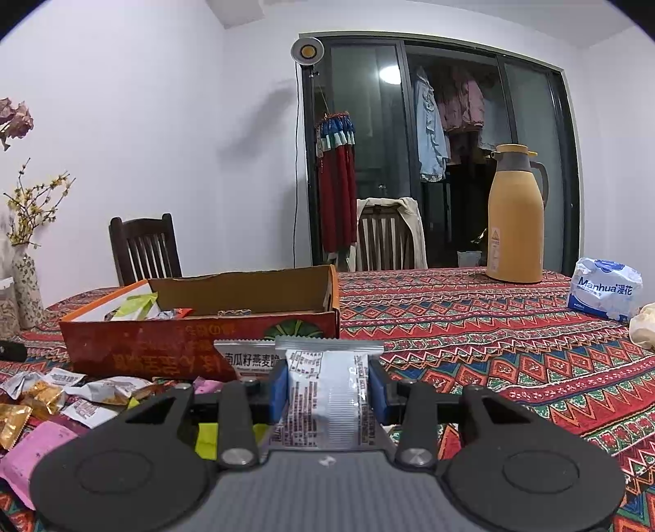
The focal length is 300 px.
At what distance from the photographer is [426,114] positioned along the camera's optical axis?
2222mm

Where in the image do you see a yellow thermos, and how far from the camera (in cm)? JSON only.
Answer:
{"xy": [518, 217], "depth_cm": 54.1}

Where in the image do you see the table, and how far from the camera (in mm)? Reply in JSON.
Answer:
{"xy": [512, 348], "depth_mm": 289}

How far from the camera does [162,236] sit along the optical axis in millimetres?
1190

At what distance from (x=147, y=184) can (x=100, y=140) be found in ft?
1.154

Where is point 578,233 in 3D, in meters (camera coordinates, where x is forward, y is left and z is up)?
(1.955, -2.184, 0.539)

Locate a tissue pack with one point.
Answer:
(604,293)

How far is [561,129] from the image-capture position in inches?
68.41

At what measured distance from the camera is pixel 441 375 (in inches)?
10.38

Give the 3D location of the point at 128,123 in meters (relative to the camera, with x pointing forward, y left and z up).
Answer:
(0.878, 0.804, 0.691)

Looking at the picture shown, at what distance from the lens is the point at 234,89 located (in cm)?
174.6

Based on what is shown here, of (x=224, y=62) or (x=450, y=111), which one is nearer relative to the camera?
(x=224, y=62)

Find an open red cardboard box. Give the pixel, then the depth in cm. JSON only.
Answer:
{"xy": [197, 348], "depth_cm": 25.4}

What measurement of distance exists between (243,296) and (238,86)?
2032 mm

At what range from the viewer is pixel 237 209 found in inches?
77.43

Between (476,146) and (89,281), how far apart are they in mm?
3450

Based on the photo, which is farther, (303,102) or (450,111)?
(450,111)

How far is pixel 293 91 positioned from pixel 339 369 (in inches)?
87.35

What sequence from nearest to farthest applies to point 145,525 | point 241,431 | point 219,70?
point 145,525 < point 241,431 < point 219,70

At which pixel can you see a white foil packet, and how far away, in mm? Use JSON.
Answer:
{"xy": [324, 393], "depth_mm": 114}

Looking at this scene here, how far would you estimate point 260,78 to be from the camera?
68.32 inches

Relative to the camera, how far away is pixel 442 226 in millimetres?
3269
